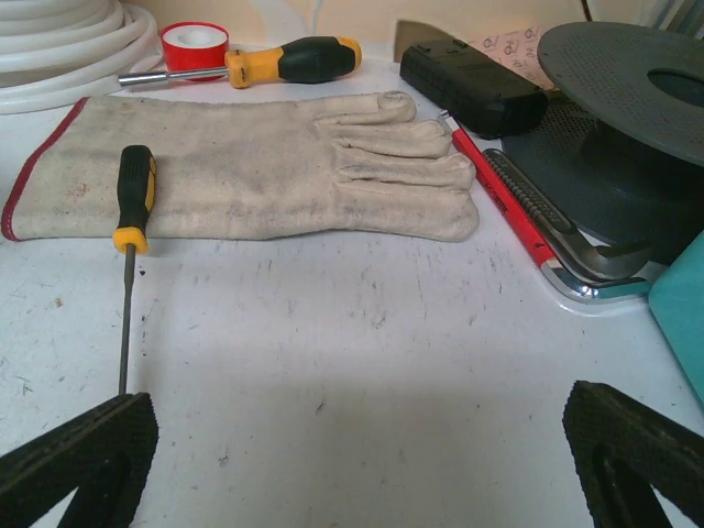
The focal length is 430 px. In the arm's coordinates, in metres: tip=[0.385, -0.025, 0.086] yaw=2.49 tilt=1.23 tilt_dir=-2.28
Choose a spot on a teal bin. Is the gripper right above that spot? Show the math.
Teal bin: at (675, 299)
Where the gripper would land: (322, 500)
Offset right in the picture ≈ 0.164 m
Offset up in the picture ≈ 0.087 m
Picture right, in the arm's axes = (cos(yaw), sin(yaw)) = (cos(2.49), sin(2.49)) = (-0.795, 0.606)
Picture up, in the arm's axes = (-sin(yaw), cos(yaw)) = (-0.606, -0.795)
Move = offset right × picture right + offset up × picture up = 0.164 × (-0.795, 0.606) + 0.087 × (-0.606, -0.795) = (-0.183, 0.030) m
Target = tip + move = (0.385, -0.025) + (-0.183, 0.030) = (0.202, 0.005) m
Distance to move = √((-0.183)² + 0.030²) = 0.185 m
Lined up (within 0.02 m)? 0.185 ≥ 0.02, so no
